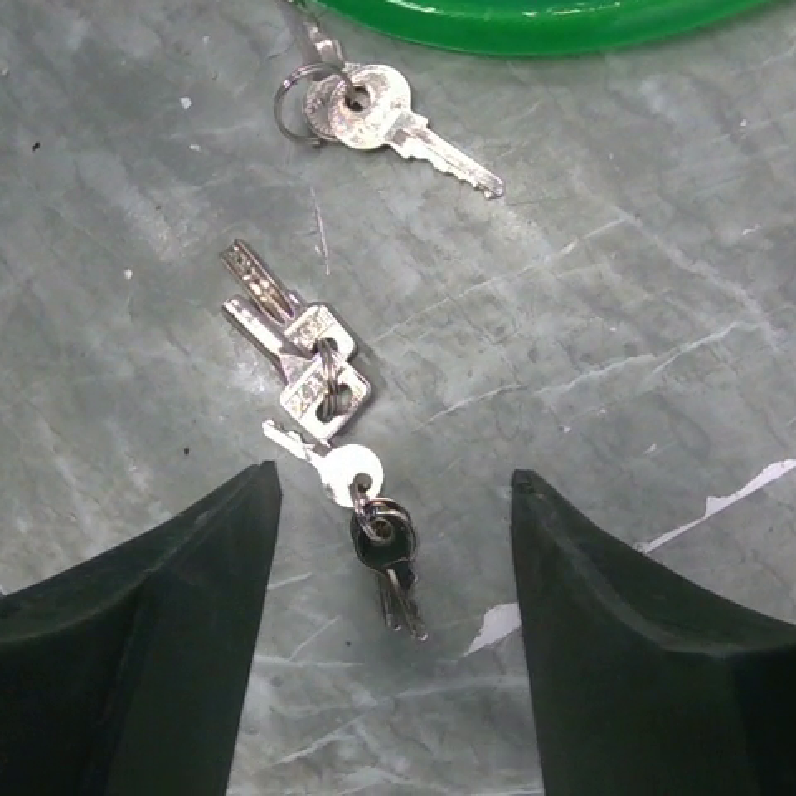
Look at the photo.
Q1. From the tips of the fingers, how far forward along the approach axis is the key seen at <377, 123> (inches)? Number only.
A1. 2.8

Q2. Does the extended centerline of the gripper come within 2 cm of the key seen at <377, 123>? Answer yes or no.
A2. No.

